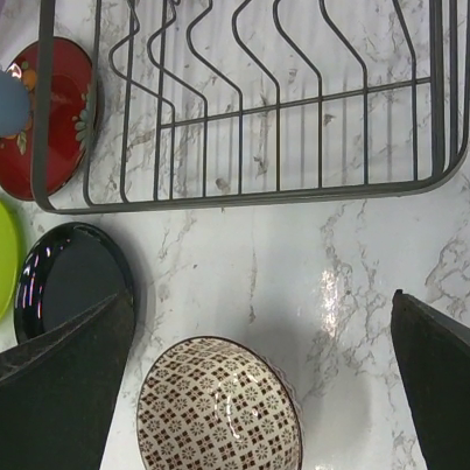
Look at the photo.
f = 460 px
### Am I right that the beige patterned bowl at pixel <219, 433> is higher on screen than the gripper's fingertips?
no

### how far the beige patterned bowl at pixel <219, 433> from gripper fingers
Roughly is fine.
~14 cm

